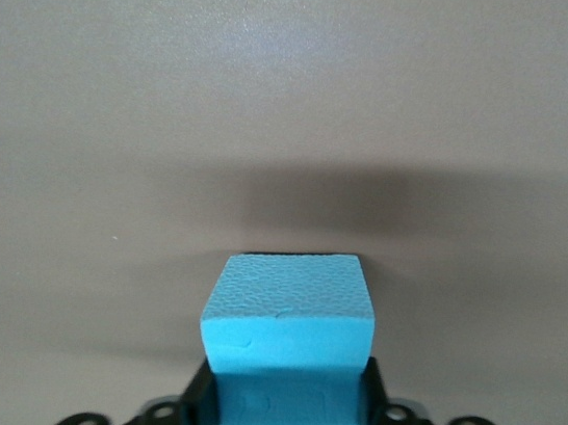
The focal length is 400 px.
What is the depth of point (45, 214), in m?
0.199
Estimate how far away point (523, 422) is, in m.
0.235
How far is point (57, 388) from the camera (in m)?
0.231
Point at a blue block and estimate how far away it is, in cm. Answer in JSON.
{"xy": [288, 320], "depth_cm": 13.4}
